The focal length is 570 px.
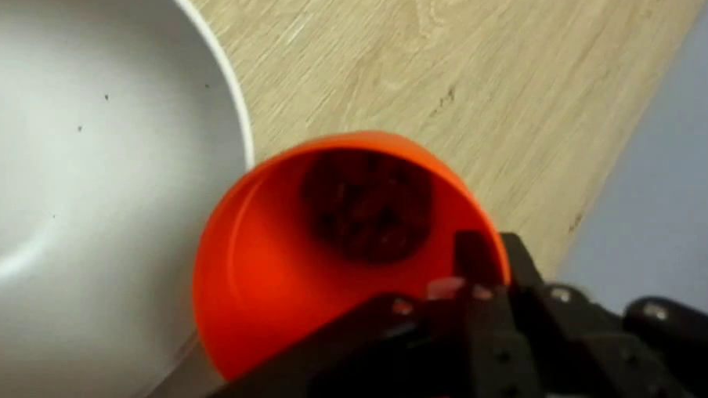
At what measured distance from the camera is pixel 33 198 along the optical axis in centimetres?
21.7

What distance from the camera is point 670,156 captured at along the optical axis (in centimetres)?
64.6

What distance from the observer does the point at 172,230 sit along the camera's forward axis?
0.222m

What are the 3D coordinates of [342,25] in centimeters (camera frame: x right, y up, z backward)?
(-0.6, 9.2, -31.0)

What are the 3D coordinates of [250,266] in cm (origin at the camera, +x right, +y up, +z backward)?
(-3.4, -2.3, -19.2)

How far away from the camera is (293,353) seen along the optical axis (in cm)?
10.4

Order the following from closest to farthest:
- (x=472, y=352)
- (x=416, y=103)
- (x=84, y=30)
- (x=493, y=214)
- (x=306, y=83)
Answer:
(x=472, y=352) → (x=84, y=30) → (x=306, y=83) → (x=416, y=103) → (x=493, y=214)

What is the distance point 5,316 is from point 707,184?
2.144 feet

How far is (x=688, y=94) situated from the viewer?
26.14 inches

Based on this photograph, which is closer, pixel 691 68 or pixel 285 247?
pixel 285 247

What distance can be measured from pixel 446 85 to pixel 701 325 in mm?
279

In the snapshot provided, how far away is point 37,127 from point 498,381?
0.634 feet

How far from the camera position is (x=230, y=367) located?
166mm

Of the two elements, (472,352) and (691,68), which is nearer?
(472,352)

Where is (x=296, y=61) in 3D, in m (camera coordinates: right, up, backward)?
(-0.029, 0.069, -0.293)

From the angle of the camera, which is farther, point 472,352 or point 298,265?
point 298,265

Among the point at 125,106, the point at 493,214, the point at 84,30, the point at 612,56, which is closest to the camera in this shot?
the point at 84,30

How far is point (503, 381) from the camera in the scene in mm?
90

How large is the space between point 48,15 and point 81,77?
29mm

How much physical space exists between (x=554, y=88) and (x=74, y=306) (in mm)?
386

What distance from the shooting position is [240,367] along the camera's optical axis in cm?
16.9

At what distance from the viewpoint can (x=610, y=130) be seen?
55.8 cm
